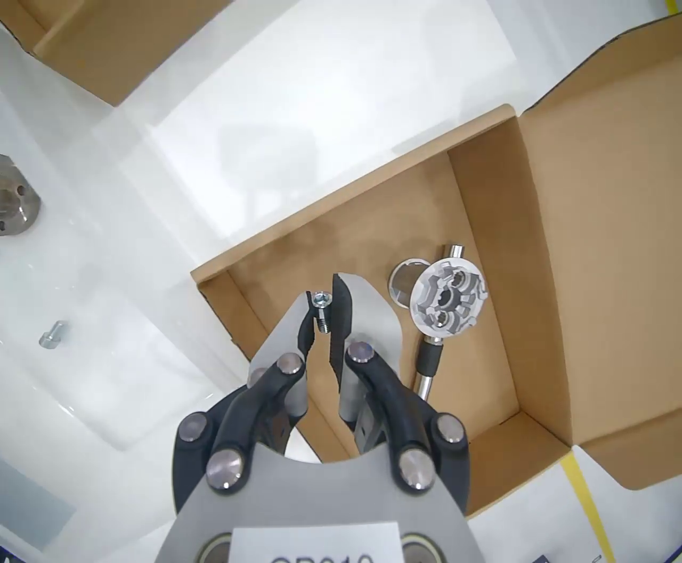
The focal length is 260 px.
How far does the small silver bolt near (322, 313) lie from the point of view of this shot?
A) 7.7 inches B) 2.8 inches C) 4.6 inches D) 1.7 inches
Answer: C) 4.6 inches
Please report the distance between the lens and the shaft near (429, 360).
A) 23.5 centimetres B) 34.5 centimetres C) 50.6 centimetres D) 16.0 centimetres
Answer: A) 23.5 centimetres
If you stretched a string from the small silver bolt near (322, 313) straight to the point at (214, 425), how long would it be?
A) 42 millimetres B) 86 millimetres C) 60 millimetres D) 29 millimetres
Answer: C) 60 millimetres
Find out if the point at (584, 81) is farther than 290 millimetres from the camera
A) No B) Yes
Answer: A) No
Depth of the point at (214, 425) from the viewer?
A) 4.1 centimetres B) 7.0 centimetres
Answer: B) 7.0 centimetres
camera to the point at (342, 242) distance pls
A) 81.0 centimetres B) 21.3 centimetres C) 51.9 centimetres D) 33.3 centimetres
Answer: B) 21.3 centimetres
